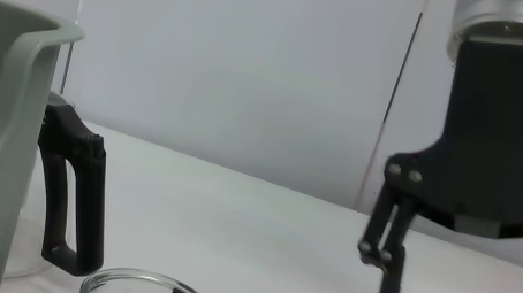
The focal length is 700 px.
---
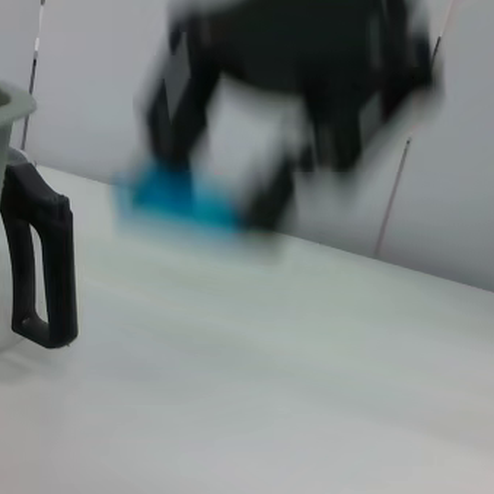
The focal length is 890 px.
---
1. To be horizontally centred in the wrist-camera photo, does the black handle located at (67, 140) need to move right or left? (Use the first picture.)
Right
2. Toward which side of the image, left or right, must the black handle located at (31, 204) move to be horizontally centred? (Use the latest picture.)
Right
